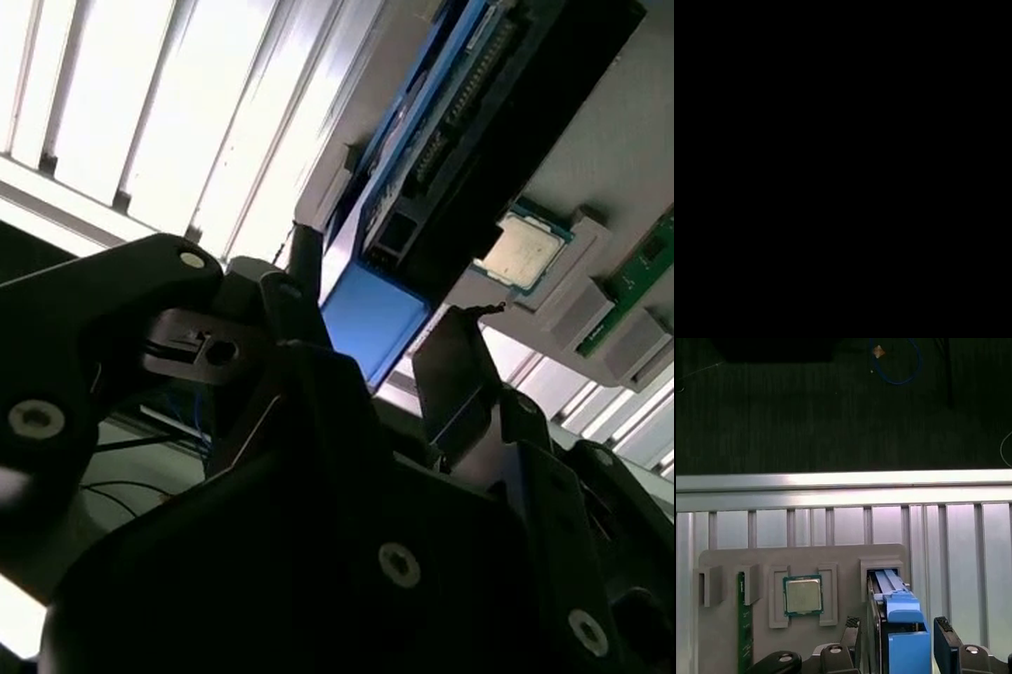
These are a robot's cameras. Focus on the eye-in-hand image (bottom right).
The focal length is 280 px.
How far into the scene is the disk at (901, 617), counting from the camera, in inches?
I'd say 5.1in.
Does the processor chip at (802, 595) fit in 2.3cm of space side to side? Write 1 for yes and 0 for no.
0
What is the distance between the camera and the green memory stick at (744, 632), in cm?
I'd say 25.1cm.
